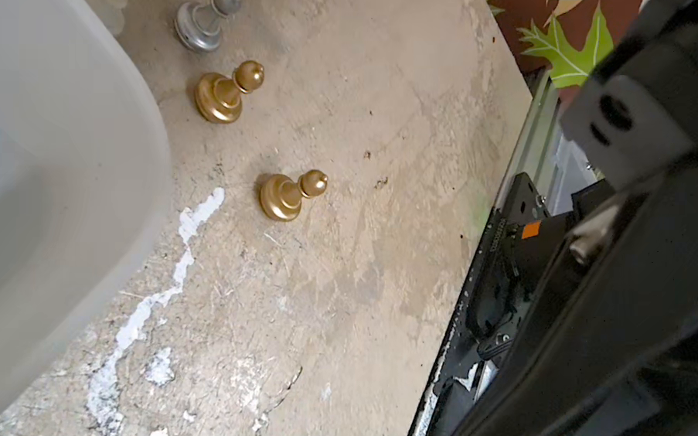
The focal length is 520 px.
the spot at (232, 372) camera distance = 25.2 cm
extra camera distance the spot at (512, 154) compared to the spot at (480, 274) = 10.8 cm
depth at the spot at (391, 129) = 39.5 cm
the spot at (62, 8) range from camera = 17.4 cm
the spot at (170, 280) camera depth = 24.2 cm
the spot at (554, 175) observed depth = 60.7 cm
